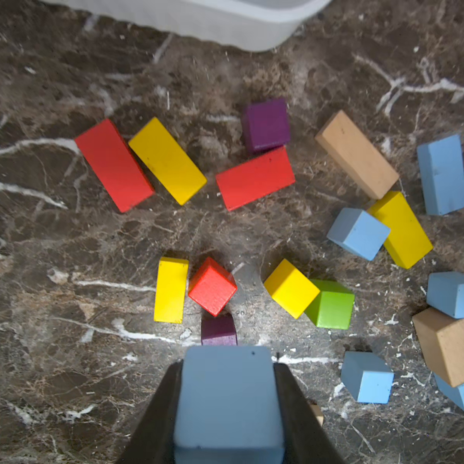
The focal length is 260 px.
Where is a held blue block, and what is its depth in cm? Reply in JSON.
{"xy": [228, 401], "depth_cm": 7.5}
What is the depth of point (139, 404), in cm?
24.5
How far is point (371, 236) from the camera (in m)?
0.209
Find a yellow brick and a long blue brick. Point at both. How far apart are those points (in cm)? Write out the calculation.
Yellow brick: pixel (404, 232), depth ≈ 22.8 cm
Long blue brick: pixel (441, 174), depth ≈ 22.3 cm
Gap in the image plane ≈ 5.5 cm
Depth gap = 22.8 - 22.3 = 0.5 cm
Straight-line distance = √(gap in the image plane² + depth gap²) = √(5.5² + 0.5²) = 5.5 cm
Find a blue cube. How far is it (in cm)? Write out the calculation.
Position in the image: (358, 232)
Edges: (347, 250), (369, 214)
Apparent span = √((369 - 347)² + (250 - 214)²) = 42 px
Actual span ≈ 3.2 cm
Distance from the camera = focal length × actual span / apparent span = 260 × 3.2 / 42 = 19.8 cm
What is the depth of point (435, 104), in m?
0.229
